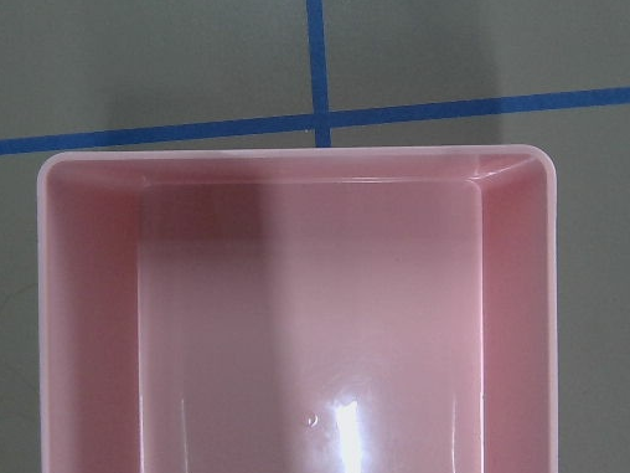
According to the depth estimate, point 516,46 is 13.9 inches from the camera.
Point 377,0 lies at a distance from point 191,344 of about 9.9 inches.
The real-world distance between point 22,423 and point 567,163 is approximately 15.5 inches.
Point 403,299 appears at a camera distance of 14.3 inches.
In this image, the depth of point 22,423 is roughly 15.4 inches.
